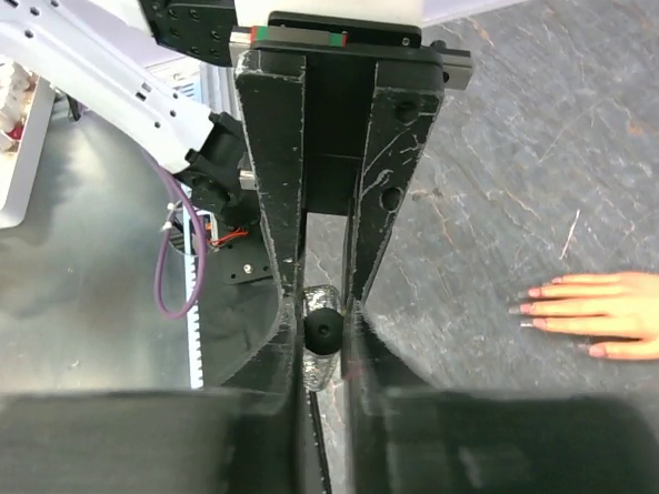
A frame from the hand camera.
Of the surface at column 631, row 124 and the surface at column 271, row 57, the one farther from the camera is the surface at column 631, row 124.
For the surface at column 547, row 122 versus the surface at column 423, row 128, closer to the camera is the surface at column 423, row 128.
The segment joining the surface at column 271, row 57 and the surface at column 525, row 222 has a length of 437 millimetres.
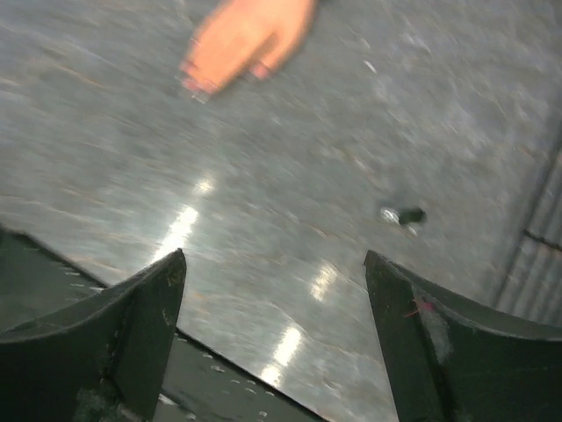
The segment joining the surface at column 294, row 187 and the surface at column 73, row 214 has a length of 242 millimetres.
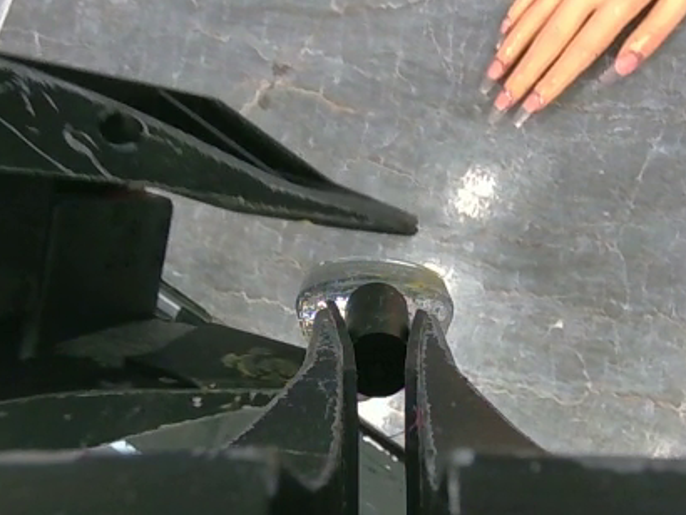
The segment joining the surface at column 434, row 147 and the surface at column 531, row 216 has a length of 79 millimetres.
